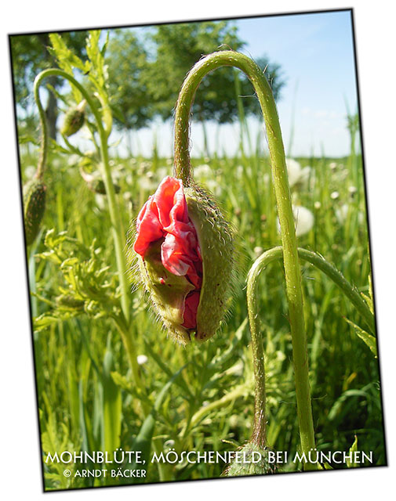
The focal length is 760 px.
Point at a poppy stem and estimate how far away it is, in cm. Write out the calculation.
Position in the image: (284, 217)
Endpoints: (218, 54), (315, 467)
Size in pixels = sqrt((315 - 218)^2 + (467 - 54)^2) = 424 px
Physical size: about 7.0 cm
Depth = focal length * physical size / size in pixels = 760 * 7.0 / 424 = 12.5 cm
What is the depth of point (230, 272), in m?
0.125
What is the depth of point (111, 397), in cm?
18.3
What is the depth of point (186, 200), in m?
0.121
